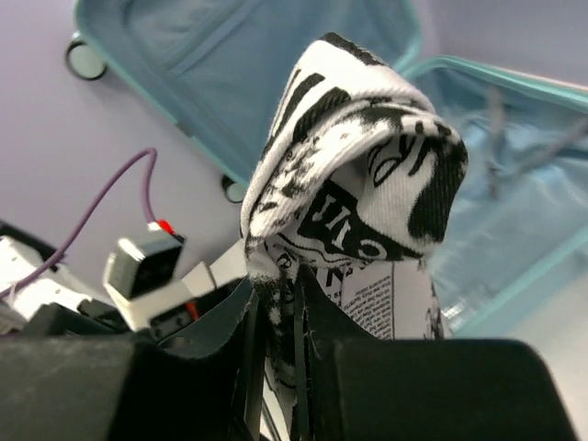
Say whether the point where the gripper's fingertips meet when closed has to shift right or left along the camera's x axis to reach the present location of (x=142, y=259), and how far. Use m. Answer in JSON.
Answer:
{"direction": "left", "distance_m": 0.099}

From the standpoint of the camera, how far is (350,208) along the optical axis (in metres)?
0.11

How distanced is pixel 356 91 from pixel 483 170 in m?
0.56

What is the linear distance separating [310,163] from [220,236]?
779mm

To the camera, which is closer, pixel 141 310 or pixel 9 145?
pixel 141 310

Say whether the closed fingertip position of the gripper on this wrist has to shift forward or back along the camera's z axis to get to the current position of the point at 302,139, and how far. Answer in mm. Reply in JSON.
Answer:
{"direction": "back", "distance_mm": 49}

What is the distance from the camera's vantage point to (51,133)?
0.58 metres

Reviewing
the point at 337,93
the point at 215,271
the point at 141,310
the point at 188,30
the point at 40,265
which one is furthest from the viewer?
the point at 215,271

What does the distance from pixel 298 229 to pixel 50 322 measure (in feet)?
0.78

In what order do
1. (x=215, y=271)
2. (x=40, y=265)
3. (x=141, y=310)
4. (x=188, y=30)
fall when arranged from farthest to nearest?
(x=215, y=271) > (x=188, y=30) > (x=40, y=265) > (x=141, y=310)

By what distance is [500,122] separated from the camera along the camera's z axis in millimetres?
581

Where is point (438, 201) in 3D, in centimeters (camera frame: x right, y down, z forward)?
(3.9, -0.6, 10.0)

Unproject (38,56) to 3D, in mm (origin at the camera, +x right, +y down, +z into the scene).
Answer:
(-374, -242, 521)

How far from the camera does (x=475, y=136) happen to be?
0.61m

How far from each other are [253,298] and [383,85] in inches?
2.65

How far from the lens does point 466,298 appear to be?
47.7 cm

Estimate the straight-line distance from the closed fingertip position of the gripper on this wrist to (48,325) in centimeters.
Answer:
20.6

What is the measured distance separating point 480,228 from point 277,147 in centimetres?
50.1

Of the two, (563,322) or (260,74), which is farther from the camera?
(260,74)

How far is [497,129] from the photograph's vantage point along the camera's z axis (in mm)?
583

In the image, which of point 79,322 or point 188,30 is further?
point 188,30

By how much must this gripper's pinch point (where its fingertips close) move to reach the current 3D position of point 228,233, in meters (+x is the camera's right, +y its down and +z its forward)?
(-0.153, 0.006, 0.703)

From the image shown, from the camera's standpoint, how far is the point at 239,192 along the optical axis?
79.2 cm

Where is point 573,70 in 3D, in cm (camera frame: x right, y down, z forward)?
(46.8, -25.8, 60.5)

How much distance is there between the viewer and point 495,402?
2.9 centimetres

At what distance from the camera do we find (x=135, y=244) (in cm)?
25.0

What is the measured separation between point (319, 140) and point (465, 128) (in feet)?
2.09
